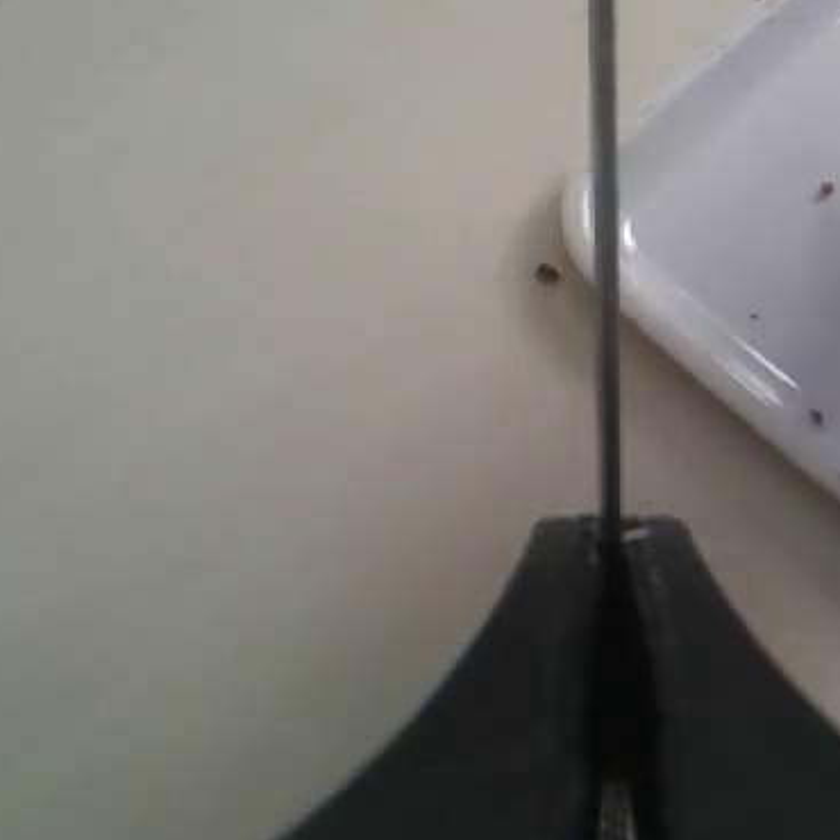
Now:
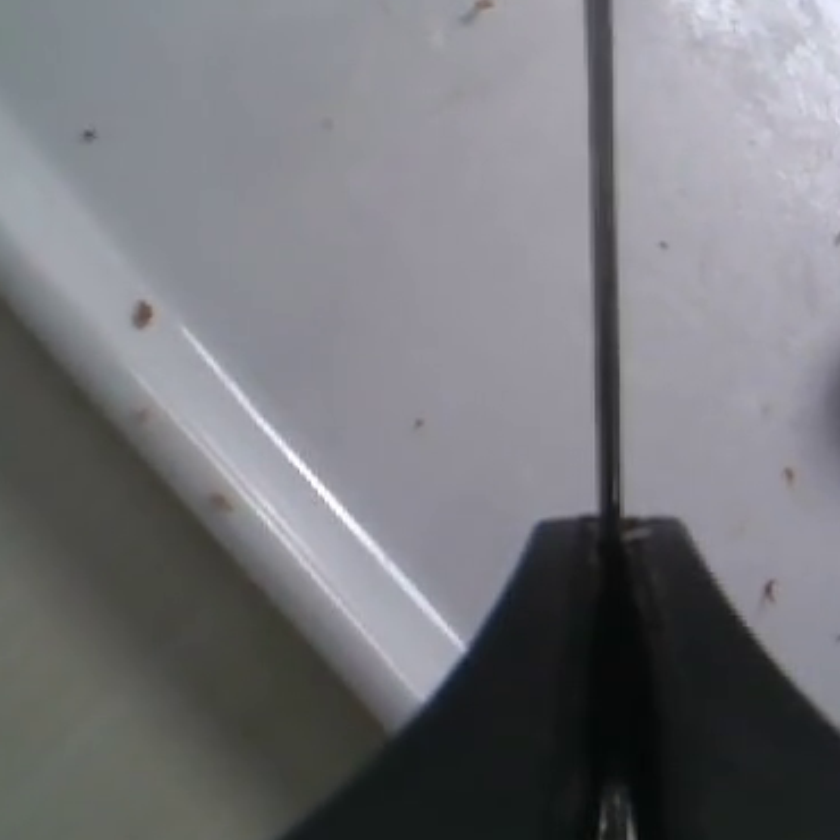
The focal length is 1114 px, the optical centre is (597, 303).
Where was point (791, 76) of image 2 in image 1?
out of view
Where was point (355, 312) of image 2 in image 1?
out of view
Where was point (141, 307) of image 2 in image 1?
[814, 414]
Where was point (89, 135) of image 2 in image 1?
[754, 316]
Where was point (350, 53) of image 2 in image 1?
out of view
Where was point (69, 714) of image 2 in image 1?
[839, 672]
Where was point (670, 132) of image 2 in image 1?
out of view
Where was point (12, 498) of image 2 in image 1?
[771, 541]
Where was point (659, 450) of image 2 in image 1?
out of view
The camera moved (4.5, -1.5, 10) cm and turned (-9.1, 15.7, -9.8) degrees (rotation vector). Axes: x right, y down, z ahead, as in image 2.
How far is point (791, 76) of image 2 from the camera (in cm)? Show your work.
Same point in image 1: out of view, so can't triangulate
Depth by eye ≈ 23.5 cm
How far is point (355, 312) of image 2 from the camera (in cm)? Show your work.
Same point in image 1: out of view, so can't triangulate
Depth by eye ≈ 18.4 cm
